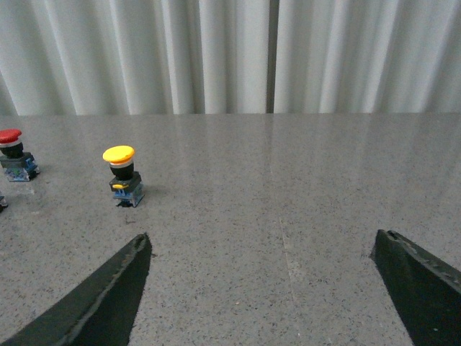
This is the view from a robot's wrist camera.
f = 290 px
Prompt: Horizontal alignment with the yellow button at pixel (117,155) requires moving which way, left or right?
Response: Left, no doubt.

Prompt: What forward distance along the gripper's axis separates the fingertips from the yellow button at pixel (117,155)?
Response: 24.4 cm along the approach axis.

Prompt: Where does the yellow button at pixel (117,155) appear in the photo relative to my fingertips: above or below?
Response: In the photo, the yellow button at pixel (117,155) is above the fingertips.

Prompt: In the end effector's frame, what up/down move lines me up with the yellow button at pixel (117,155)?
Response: Shift 8.6 cm down.

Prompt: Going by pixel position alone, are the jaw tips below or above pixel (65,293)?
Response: The jaw tips appear above pixel (65,293) in the image.

